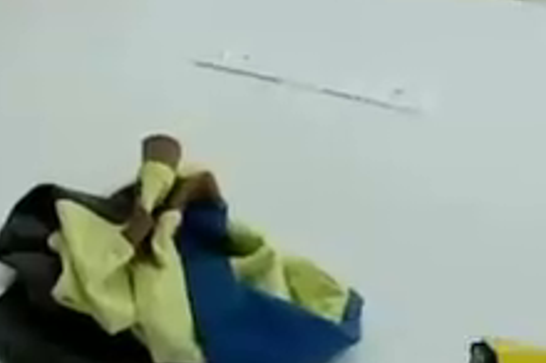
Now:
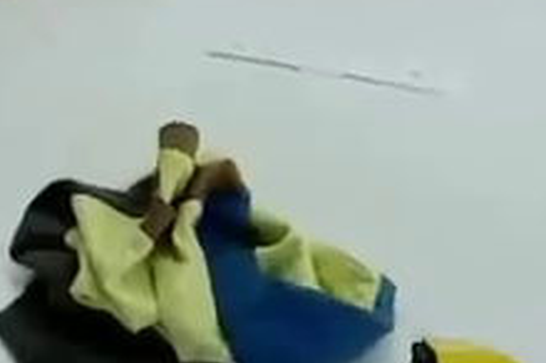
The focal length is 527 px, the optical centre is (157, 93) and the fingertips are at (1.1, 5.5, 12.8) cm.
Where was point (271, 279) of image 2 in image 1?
[245, 288]
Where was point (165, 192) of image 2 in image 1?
[146, 202]
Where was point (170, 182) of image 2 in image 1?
[151, 193]
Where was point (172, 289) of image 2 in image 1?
[150, 294]
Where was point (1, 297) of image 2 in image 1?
out of view
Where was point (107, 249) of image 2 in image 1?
[90, 254]
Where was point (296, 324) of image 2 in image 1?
[267, 332]
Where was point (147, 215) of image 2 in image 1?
[128, 222]
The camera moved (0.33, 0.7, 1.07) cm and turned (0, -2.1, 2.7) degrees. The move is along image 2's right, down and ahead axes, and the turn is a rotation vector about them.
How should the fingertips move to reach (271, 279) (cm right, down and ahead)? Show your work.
In image 1: (245, 288)
Lens distortion: too large to triangulate
Estimated depth ≈ 24.3 cm
Right of the camera ≈ 5.6 cm
Down from the camera ≈ 9.1 cm
Offset = (right, down, depth) - fingertips = (5.6, 9.1, 24.3) - (1.1, 5.5, 12.8) = (4.5, 3.6, 11.5) cm
Would closing now pinch that exact spot? no
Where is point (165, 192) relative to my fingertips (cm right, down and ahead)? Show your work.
In image 1: (146, 202)
Lens distortion: small
Corrected for the turn = (146, 202) rotated by (0, 2.1, -2.7) degrees = (170, 202)
Disparity in y = 202 - 192 = 10 px
Pixels from centre = 202 - 93 = 109 px
Depth = (focal length · move down - pixels from centre · move ahead) / disparity = (527 · 0.7 - 109 · 1.07) / 10 = (368.9 - 116.63) / 10 = 252.27 / 10 = 25.2 cm
Right of the camera = (x - centre x) · depth / focal length = (165 - 157) · 25.2 / 527 = 0.4 cm
Down from the camera = (y - centre y) · depth / focal length = (192 - 93) · 25.2 / 527 = 4.7 cm
Offset = (right, down, depth) - fingertips = (0.4, 4.7, 25.2) - (1.1, 5.5, 12.8) = (-0.7, -0.8, 12.4) cm
Would closing now pinch that exact spot? no
